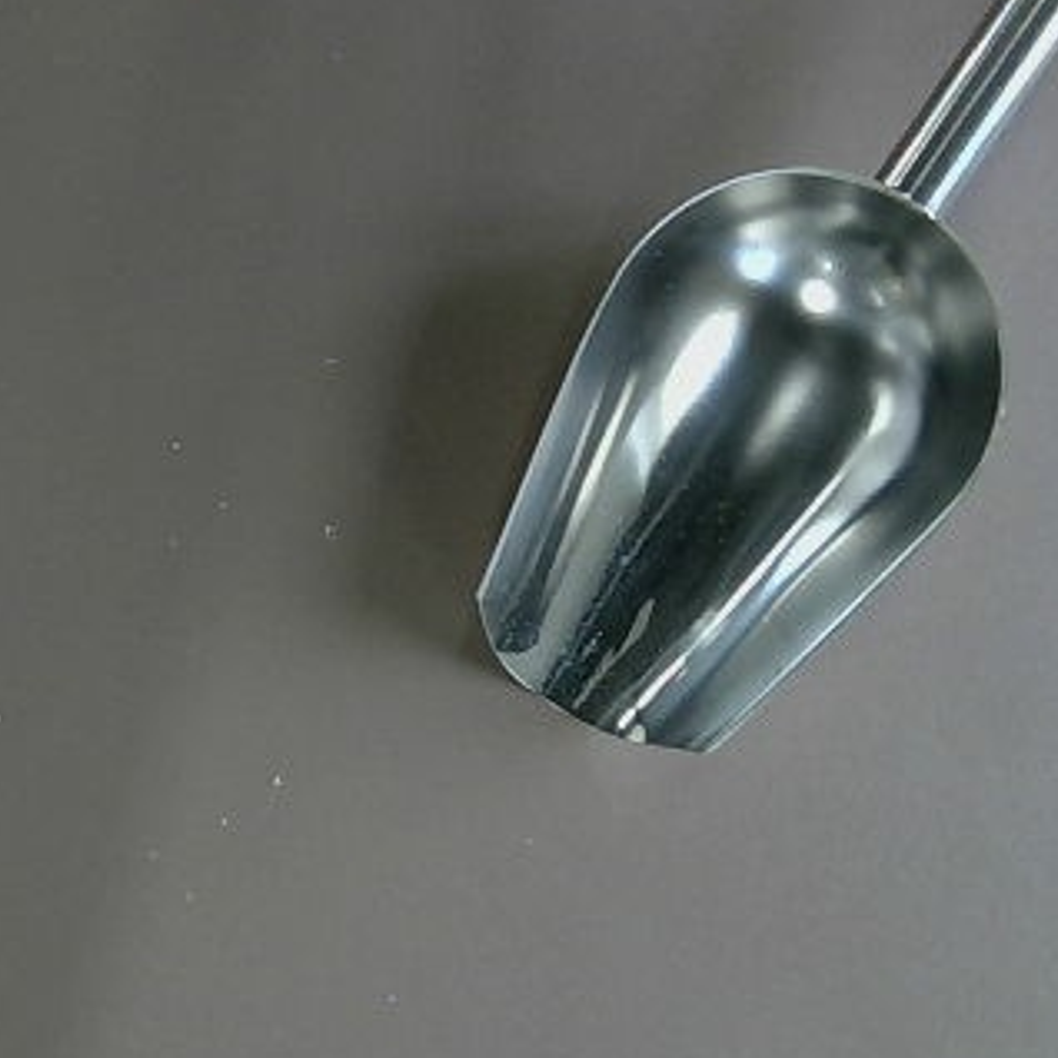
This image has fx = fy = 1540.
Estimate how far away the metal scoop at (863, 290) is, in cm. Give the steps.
Physical span ≈ 8.1 cm
Edge pixels: (688, 203), (1000, 359)
Span in the image = √((1000 - 688)² + (359 - 203)²) = 349 px
Depth = focal length × physical span / span in the image = 1540 × 8.1 / 349 = 35.7 cm
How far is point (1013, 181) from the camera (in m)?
0.403
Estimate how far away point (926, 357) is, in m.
0.364
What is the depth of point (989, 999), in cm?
39.5
